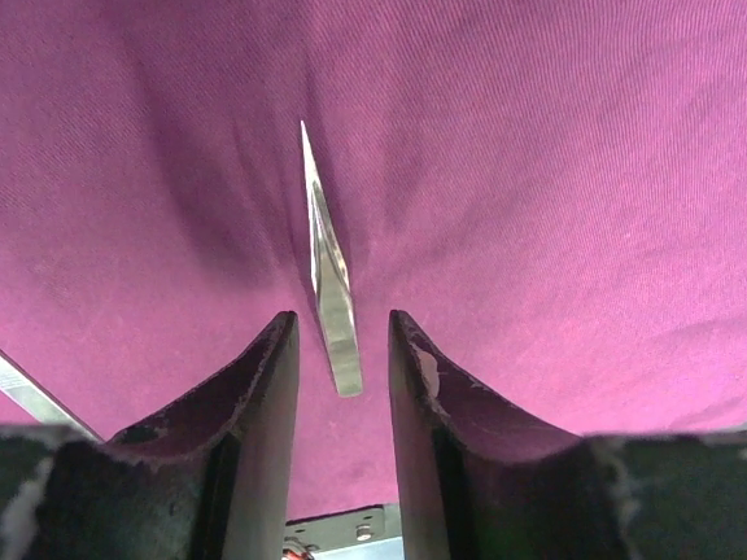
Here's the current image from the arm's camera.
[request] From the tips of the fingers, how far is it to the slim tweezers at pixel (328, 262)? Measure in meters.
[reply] 0.016
